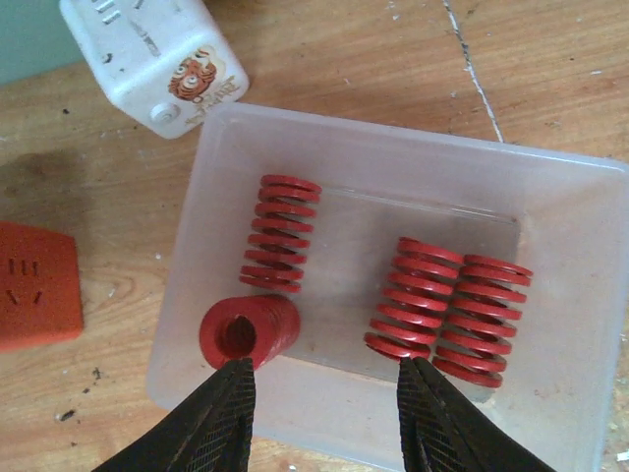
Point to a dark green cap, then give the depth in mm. Not found.
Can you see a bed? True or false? False.
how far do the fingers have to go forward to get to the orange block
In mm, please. 80 mm.
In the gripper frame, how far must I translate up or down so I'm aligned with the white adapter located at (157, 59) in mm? Up: 71 mm.
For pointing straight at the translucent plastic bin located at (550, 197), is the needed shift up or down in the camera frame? Up.
